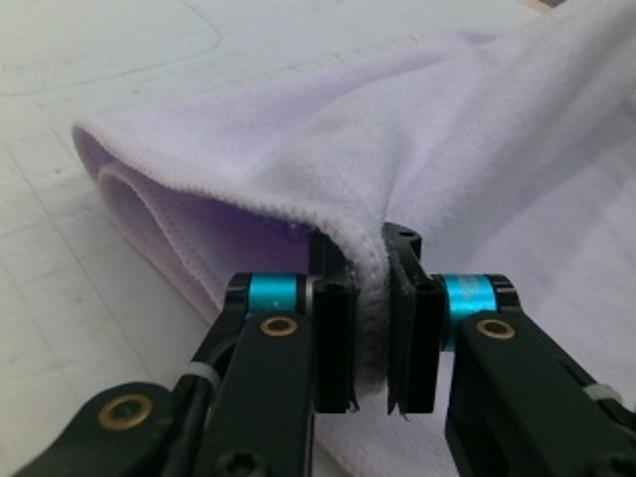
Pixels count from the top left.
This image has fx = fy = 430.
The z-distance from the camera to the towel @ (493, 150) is 0.18 metres.
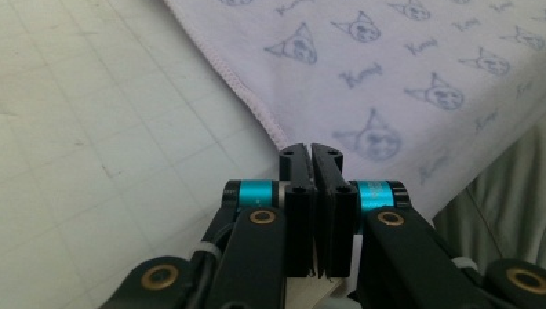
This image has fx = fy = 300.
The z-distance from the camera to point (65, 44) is 0.14 metres.
